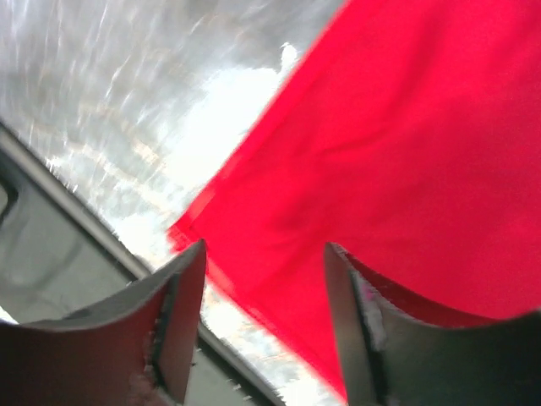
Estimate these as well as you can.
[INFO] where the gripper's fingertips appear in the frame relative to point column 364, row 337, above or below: above
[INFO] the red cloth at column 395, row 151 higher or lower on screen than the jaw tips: higher
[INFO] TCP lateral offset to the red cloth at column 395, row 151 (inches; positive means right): +2.8
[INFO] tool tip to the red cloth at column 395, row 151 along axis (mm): 55
